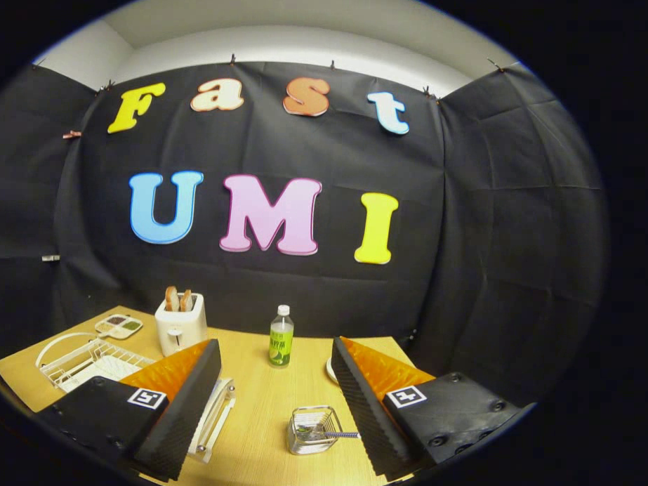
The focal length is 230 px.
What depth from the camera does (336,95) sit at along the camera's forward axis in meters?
0.754

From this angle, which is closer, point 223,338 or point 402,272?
point 223,338

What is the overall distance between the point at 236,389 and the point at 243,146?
0.827 meters

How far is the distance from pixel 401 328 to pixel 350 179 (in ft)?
2.422

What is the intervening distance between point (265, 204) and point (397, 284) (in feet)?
2.001

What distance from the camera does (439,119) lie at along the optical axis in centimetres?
87.7

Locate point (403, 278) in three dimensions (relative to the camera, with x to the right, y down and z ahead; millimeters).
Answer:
(327, 160, 890)

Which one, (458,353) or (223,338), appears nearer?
(223,338)

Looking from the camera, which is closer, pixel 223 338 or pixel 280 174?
pixel 223 338

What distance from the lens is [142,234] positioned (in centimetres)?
62.0

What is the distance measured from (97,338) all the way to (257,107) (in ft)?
3.424

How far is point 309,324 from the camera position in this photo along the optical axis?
2.627 feet

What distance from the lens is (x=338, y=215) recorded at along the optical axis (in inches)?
31.22

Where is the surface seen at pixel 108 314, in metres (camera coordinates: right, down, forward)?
(-0.766, 0.306, 0.516)

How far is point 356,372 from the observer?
95mm

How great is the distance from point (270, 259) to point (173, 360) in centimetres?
66.7

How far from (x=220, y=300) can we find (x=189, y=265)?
18.2 centimetres

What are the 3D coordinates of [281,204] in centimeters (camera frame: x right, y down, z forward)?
(-13.8, -14.5, 73.6)

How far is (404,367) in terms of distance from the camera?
9.6 centimetres

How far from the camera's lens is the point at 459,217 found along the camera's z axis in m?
0.848

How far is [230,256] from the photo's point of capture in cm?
71.1
